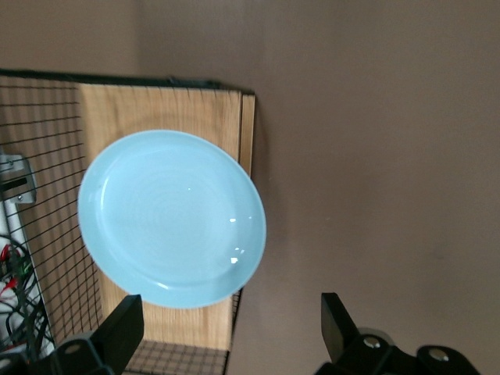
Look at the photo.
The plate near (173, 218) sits 0.15 metres from the gripper's fingertips.
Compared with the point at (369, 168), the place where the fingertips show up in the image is lower.
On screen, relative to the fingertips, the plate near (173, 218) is higher.
